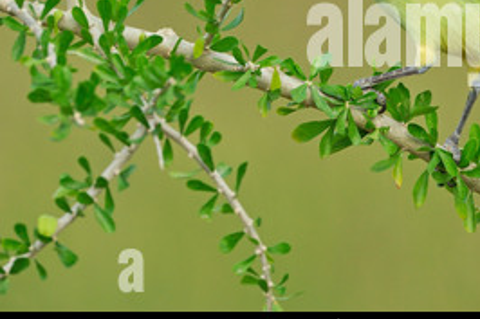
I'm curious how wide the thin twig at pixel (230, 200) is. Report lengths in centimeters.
0.5
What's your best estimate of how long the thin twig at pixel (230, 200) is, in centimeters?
10.4
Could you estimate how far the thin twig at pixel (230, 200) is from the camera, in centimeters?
75.1
